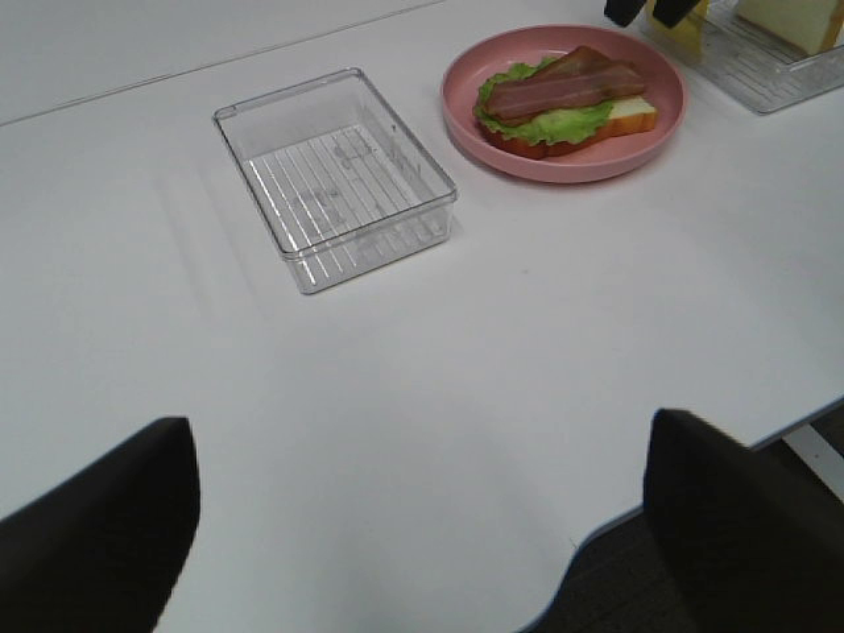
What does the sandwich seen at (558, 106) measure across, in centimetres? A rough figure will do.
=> 15 centimetres.
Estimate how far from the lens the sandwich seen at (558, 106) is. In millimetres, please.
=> 546 millimetres.
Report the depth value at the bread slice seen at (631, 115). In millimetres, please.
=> 546 millimetres.
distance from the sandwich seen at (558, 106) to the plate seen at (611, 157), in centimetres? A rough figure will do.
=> 6 centimetres.
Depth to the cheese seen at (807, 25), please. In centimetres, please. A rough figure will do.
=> 61 centimetres.
